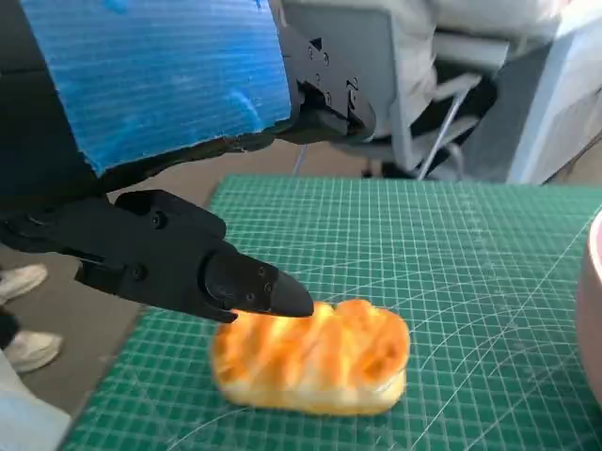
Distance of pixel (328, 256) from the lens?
Close to 31.3 cm.
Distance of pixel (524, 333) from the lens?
Close to 24.4 cm.
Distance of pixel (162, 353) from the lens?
Close to 24.2 cm.
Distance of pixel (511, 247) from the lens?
Close to 31.0 cm.
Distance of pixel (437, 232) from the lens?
Close to 33.1 cm.
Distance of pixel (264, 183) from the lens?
Close to 41.1 cm.
